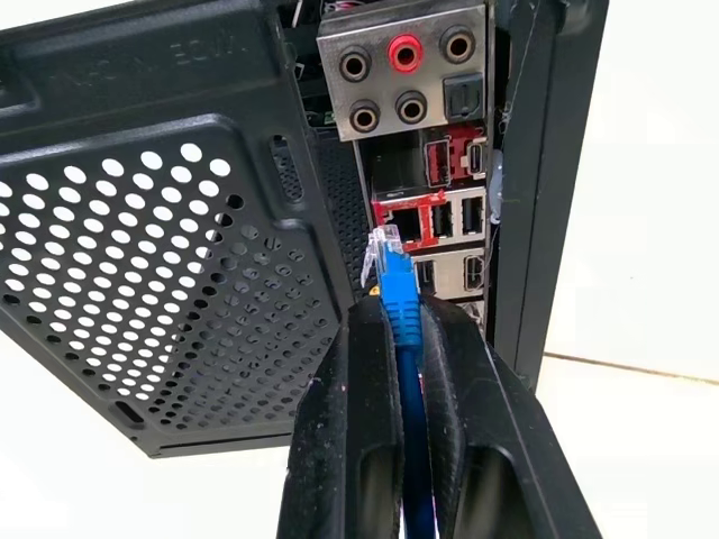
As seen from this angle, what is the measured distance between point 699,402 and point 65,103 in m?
0.259

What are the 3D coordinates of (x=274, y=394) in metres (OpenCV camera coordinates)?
(-0.034, 0.054, 0.192)

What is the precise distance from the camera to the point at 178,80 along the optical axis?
9.7cm

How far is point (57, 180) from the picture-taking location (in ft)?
0.369

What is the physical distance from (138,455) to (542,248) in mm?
216

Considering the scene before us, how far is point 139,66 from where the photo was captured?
0.095 m

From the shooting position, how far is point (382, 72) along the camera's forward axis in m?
0.101

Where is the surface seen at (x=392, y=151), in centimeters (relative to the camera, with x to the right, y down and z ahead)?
(1.1, -3.4, 12.7)

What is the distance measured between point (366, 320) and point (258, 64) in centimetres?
6.2

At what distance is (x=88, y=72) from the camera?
0.095 m

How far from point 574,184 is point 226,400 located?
0.518ft

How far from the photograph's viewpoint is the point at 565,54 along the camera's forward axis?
0.319 ft

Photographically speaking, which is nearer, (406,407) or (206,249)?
(406,407)

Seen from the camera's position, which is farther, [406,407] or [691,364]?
[691,364]

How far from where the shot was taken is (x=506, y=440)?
5.8 centimetres

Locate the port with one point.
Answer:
(407, 225)

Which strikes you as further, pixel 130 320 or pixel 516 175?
pixel 130 320

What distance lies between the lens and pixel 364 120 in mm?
108

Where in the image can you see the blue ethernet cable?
(402, 321)
